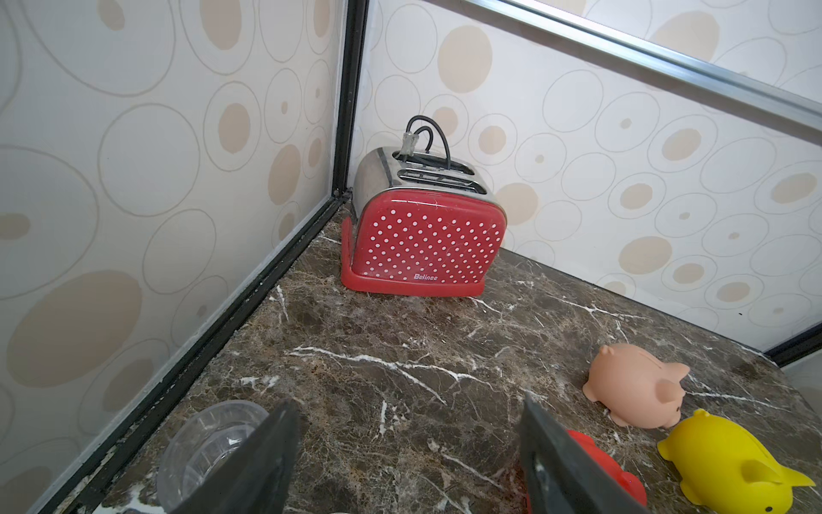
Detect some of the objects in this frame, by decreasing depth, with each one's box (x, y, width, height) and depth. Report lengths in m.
red polka dot toaster: [342, 147, 164, 149], 0.432 m
pink piggy toy: [582, 344, 108, 85], 0.416 m
yellow toy: [658, 409, 157, 105], 0.368 m
clear glass bowl: [156, 400, 112, 112], 0.267 m

